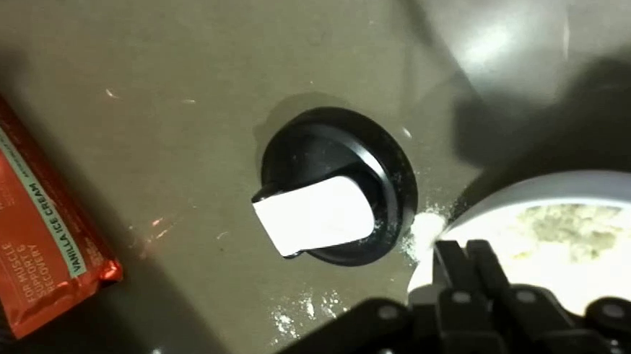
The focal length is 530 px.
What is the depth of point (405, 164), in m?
0.286
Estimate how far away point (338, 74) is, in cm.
28.3
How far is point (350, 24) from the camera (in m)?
0.266
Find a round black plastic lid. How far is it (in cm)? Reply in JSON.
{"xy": [336, 169], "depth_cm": 27.7}
